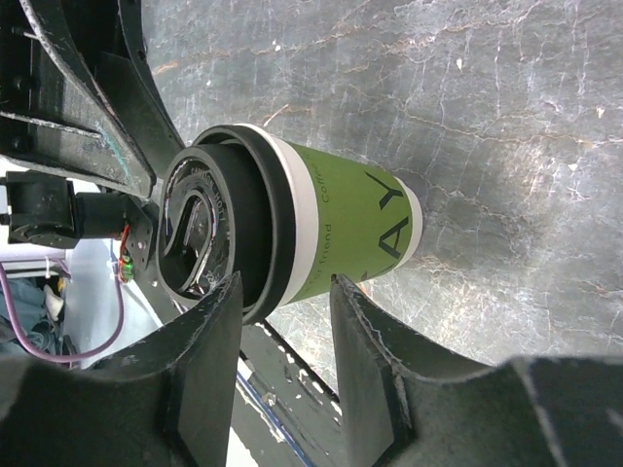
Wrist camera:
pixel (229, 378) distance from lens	109 millimeters
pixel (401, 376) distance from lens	62 millimeters
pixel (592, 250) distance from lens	186 millimeters
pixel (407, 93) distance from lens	250 millimeters
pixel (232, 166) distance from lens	162 millimeters
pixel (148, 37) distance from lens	521 millimeters
